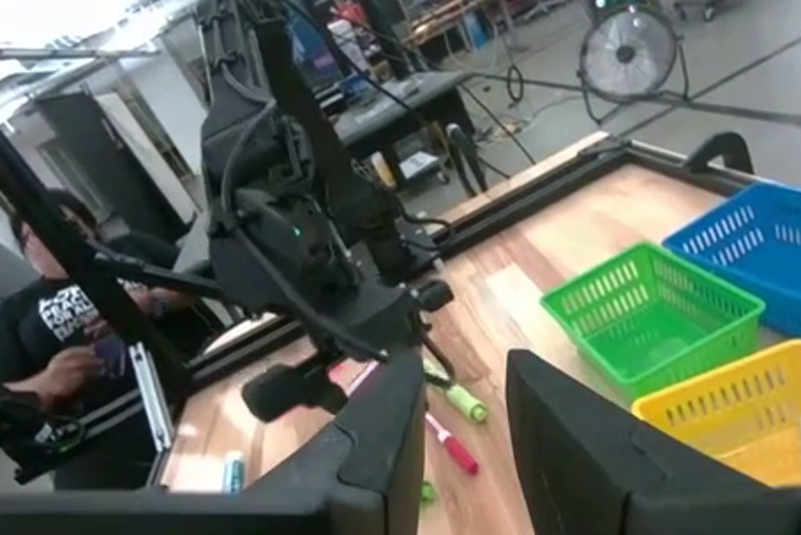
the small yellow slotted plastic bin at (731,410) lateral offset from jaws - 19.4 cm right
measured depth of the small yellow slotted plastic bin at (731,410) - 36.2 cm
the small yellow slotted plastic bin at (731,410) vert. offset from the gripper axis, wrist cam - 15.5 cm down
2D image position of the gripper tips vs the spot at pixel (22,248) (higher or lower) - lower
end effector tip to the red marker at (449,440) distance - 39.8 cm
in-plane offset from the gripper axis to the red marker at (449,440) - 2.2 cm right / 25.0 cm down
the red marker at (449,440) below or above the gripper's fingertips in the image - below
